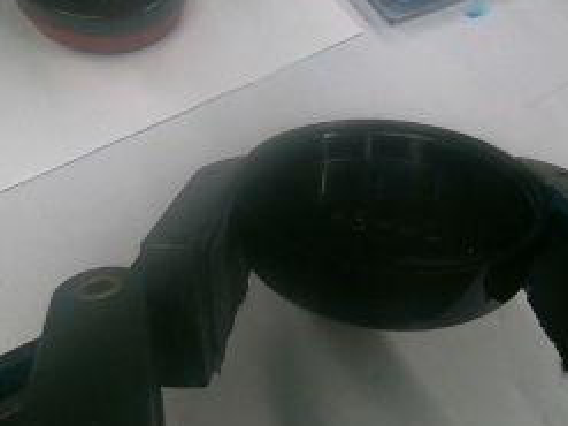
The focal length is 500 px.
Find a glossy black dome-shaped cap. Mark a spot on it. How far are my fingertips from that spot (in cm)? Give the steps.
Where the fingertips would meet: pixel (378, 210), depth ≈ 11.2 cm
Glossy black dome-shaped cap: pixel (419, 275), depth ≈ 7.1 cm
Forward = object depth − fingertip depth = 7.1 − 11.2 = -4.1 cm
Right of the fingertips ≈ 0.3 cm
Down from the fingertips ≈ 0.7 cm
Distance = √(forward² + right² + down²) = √((-4.1)² + 0.3² + 0.7²) = 4.2 cm
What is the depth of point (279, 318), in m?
0.13
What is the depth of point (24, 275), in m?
0.12
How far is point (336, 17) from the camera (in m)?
0.19
